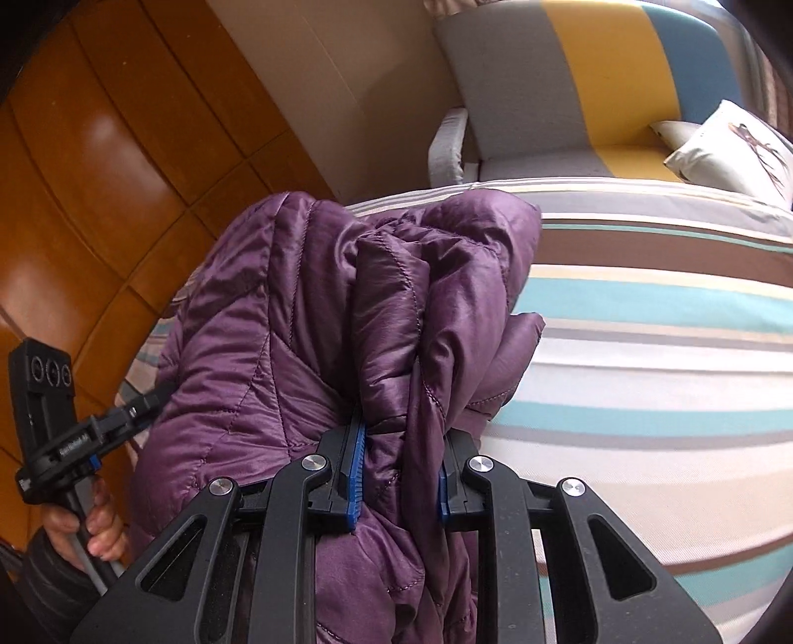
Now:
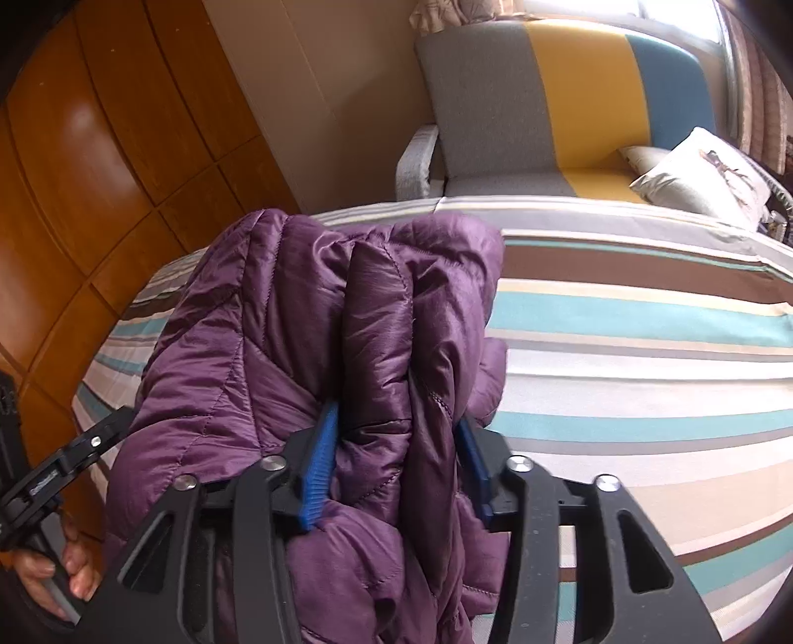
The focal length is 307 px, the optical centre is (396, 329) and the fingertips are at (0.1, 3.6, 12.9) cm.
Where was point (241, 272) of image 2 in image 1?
[266, 261]
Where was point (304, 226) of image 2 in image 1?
[331, 214]
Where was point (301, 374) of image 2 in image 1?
[327, 371]
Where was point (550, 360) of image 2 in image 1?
[581, 349]
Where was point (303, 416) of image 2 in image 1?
[330, 415]
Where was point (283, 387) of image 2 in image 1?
[310, 385]
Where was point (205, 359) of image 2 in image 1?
[231, 354]
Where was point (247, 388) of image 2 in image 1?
[274, 385]
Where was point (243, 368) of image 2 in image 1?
[270, 365]
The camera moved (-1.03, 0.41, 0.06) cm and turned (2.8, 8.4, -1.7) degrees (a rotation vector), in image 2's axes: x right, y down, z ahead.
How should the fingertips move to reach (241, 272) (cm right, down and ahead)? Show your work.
Match in image 1: (266, 261)
Lens distortion: too large to triangulate
Estimated depth ~ 14.4 cm
Right of the camera ~ -8.2 cm
Down from the camera ~ -3.0 cm
Offset = (right, down, depth) - fingertips = (-8.2, -3.0, 14.4) - (0.1, 3.6, 12.9) = (-8.3, -6.6, 1.5) cm
Would the fingertips close on that exact spot? no
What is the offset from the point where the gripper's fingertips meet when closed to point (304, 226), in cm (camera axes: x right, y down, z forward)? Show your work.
Match in image 1: (331, 214)
Lens distortion: too large to triangulate
Estimated depth ~ 15.0 cm
Right of the camera ~ -4.9 cm
Down from the camera ~ -5.5 cm
Offset = (right, down, depth) - fingertips = (-4.9, -5.5, 15.0) - (0.1, 3.6, 12.9) = (-5.0, -9.1, 2.1) cm
Would the fingertips close on that exact spot? no
